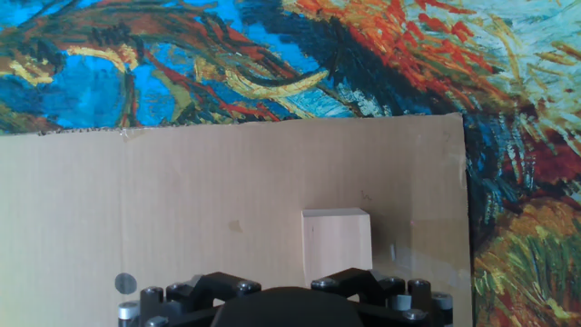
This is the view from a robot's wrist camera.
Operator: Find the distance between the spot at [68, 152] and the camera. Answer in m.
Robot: Approximately 0.407 m
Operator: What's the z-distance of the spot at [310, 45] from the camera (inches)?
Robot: Approximately 16.4 in
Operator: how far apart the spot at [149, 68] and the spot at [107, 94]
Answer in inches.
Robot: Approximately 1.9 in
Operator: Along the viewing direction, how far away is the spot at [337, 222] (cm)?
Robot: Approximately 35.3 cm
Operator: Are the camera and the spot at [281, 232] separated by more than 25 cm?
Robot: Yep
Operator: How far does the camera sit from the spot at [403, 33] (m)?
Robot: Approximately 0.418 m
